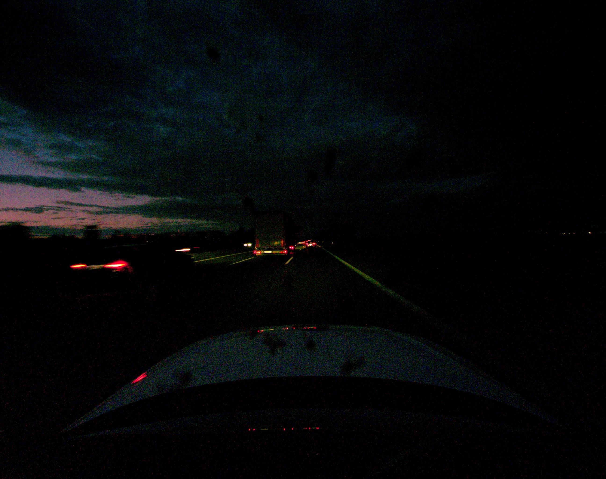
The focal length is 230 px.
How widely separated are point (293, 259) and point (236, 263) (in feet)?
14.9

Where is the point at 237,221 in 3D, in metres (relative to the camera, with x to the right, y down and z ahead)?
(-5.36, -1.24, 17.47)

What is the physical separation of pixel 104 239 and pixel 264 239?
3638 cm

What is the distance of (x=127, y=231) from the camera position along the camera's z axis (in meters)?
42.5

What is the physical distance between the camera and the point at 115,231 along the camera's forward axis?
131ft

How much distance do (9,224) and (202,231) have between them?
45092 mm

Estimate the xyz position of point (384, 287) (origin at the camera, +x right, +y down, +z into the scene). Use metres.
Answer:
(2.41, 1.52, 7.04)

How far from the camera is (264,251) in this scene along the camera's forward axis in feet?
58.2

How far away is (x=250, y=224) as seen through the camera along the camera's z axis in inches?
685

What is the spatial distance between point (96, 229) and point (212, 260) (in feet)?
86.8

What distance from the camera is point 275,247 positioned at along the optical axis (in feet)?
57.7

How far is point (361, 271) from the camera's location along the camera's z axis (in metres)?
10.6

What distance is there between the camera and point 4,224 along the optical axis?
25.6 meters

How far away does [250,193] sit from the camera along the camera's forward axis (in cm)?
1726

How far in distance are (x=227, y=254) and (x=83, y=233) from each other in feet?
77.3

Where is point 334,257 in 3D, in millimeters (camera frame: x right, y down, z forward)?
(2368, 1625, 19400)

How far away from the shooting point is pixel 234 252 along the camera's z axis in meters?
27.9
